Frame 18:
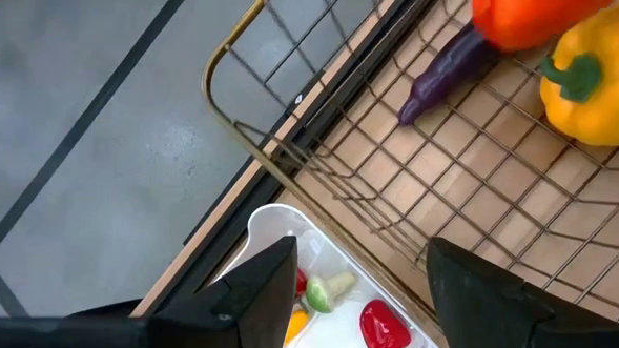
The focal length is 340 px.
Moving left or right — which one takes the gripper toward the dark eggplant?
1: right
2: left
1
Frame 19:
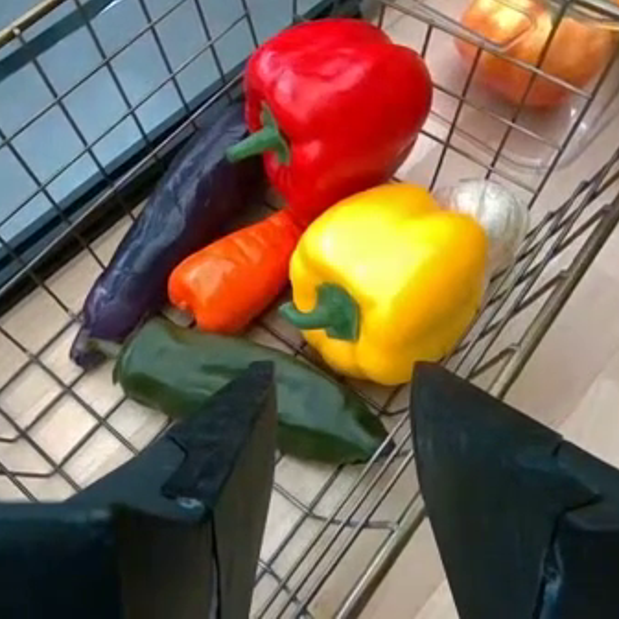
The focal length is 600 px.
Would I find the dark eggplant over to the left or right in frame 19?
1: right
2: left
2
